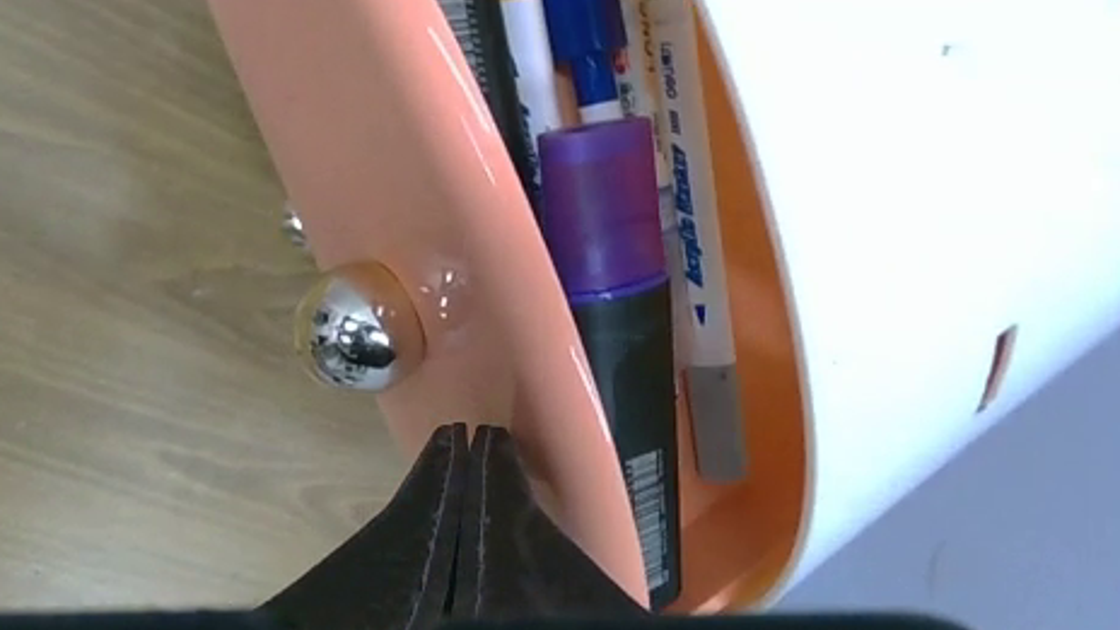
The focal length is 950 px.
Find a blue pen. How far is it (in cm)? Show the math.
Pixel: (587, 32)
Edge pixels: (545, 18), (616, 4)
Size in the image = √((616 - 545)² + (18 - 4)²) = 72 px
Actual size ≈ 1.4 cm
Distance from the camera = focal length × actual size / size in the image = 950 × 1.4 / 72 = 18.5 cm
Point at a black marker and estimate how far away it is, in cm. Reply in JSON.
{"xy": [597, 170], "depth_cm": 17.2}
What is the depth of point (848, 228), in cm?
15.2
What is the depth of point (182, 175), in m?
0.346
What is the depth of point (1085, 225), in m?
0.188
